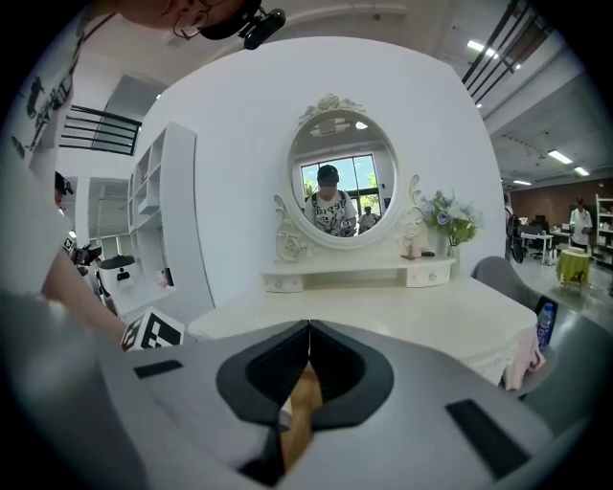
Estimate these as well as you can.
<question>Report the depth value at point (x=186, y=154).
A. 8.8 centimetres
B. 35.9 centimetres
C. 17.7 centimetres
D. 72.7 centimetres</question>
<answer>D</answer>
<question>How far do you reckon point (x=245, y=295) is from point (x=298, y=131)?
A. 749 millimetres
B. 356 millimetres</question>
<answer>A</answer>
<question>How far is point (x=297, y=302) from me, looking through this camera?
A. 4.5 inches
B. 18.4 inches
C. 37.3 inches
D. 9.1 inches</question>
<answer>B</answer>
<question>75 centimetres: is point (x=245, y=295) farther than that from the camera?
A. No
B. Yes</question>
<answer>A</answer>
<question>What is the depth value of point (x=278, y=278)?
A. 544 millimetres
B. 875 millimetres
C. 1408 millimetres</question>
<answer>A</answer>
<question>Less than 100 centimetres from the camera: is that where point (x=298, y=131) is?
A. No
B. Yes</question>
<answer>B</answer>
